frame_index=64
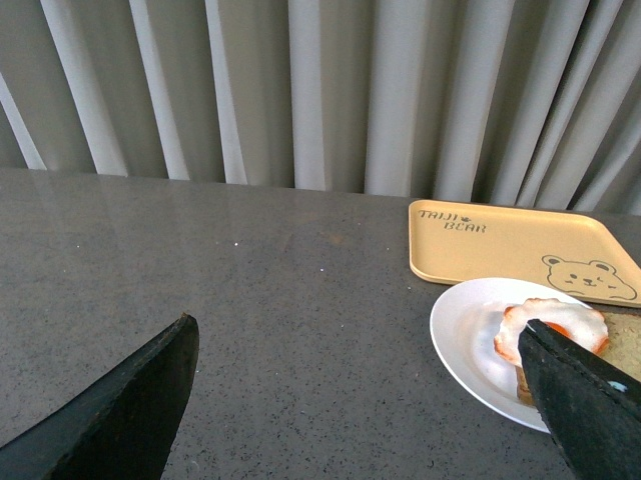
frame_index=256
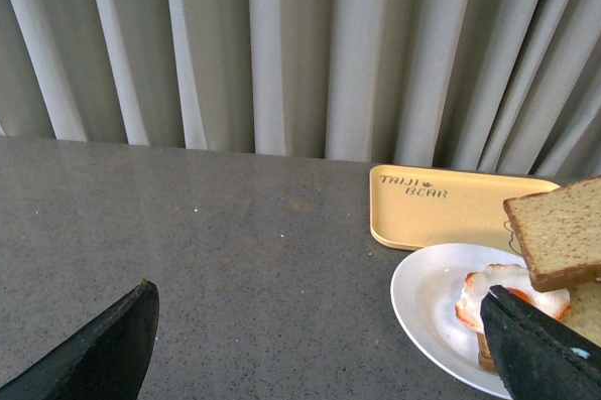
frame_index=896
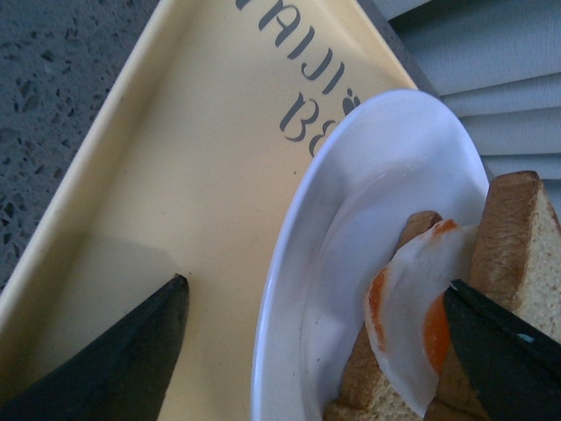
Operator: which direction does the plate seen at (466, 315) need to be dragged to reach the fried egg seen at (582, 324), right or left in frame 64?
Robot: right
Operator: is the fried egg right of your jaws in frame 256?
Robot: yes
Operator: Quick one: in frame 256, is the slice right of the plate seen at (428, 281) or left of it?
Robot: right
